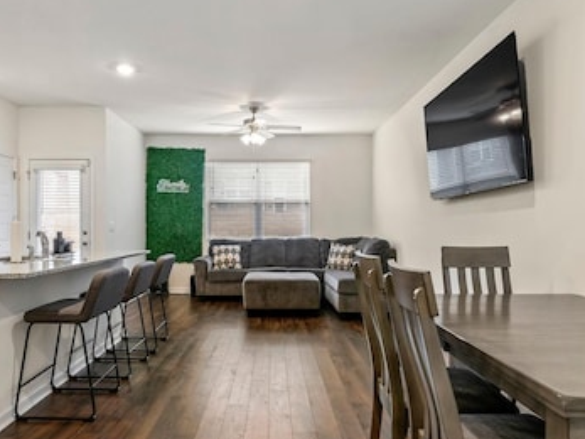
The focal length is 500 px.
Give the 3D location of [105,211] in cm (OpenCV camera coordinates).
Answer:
(-243, -10, 634)

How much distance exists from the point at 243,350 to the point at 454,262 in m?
2.38

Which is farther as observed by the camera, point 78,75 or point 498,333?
point 78,75

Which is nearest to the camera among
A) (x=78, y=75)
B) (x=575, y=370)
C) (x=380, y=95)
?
(x=575, y=370)

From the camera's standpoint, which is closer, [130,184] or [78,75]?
[78,75]

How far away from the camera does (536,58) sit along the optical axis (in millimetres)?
3161

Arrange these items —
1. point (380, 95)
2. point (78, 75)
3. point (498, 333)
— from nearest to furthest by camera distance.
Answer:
point (498, 333) < point (78, 75) < point (380, 95)

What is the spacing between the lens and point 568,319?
1918 mm

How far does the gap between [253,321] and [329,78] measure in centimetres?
289

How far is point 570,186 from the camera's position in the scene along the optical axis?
111 inches

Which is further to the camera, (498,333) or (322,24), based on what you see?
(322,24)

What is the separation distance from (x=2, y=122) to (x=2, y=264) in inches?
142

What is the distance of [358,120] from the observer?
23.8 feet

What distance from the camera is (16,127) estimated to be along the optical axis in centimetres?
632

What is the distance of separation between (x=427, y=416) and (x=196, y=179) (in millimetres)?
7007

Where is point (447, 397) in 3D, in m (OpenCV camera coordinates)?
(0.41, 0.48, 1.36)

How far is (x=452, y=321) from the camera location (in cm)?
183

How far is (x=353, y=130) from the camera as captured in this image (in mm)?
8047

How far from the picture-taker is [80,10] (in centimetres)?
349

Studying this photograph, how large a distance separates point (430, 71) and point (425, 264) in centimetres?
199

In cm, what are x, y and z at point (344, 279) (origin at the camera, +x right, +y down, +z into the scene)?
(64, 75, 627)

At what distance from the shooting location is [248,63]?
15.2ft

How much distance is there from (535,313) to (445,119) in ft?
7.92
